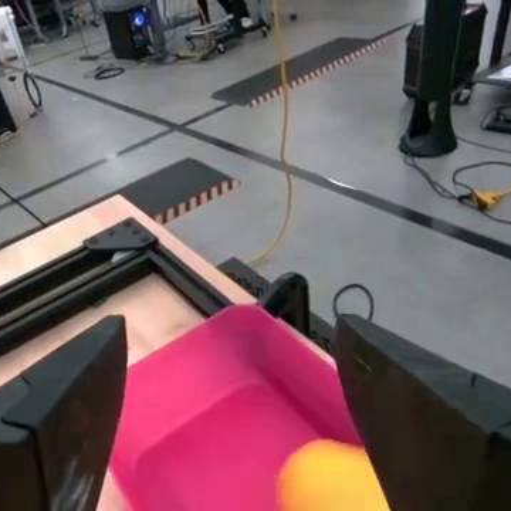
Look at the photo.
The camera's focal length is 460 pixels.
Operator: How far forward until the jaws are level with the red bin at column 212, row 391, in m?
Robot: ~0.167 m
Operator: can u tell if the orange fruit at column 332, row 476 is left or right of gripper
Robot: right
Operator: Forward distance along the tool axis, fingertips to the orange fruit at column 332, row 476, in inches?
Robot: ~2.8 in
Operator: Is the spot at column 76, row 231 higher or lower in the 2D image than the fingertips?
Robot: higher
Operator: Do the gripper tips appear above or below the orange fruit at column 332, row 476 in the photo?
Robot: above
